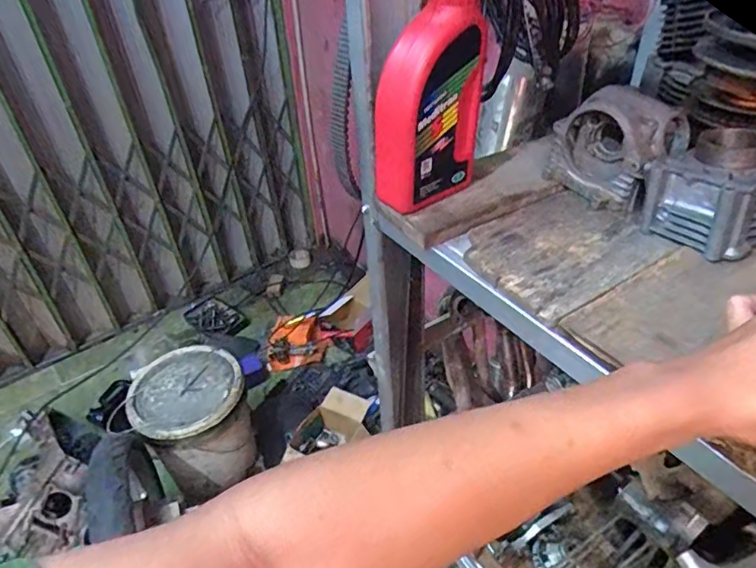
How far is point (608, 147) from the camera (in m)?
0.555
